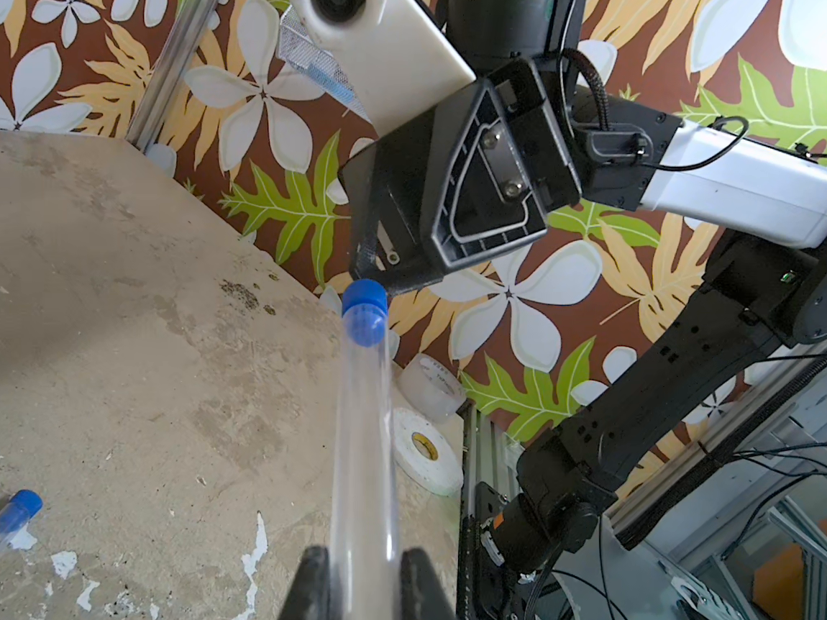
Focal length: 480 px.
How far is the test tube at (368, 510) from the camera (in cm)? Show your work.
Physical span ≈ 1.3 cm
Edges: (332, 510), (396, 510)
Span in pixels = 396 − 332 = 64 px
Depth = focal length × physical span ÷ span in pixels = 480 × 1.3 ÷ 64 = 9.8 cm
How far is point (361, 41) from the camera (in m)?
0.200
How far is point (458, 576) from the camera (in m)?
0.499
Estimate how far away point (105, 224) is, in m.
0.569
